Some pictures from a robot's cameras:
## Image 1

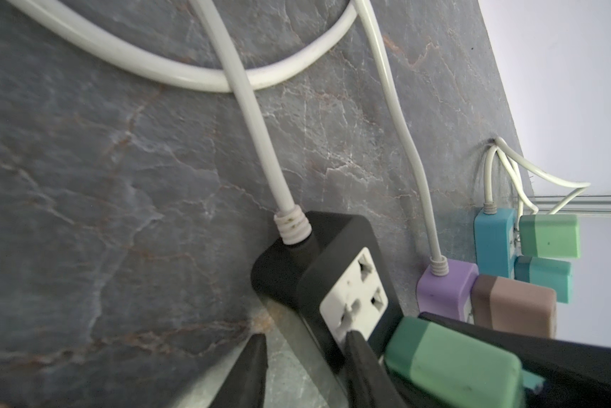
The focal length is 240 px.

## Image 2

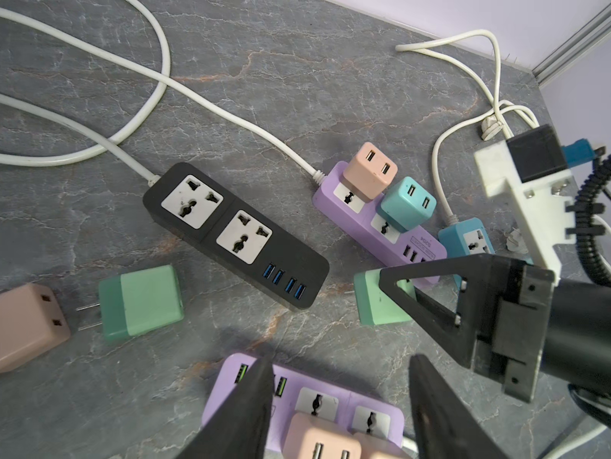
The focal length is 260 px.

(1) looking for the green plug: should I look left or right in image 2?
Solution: Left
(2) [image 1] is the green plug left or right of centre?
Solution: Right
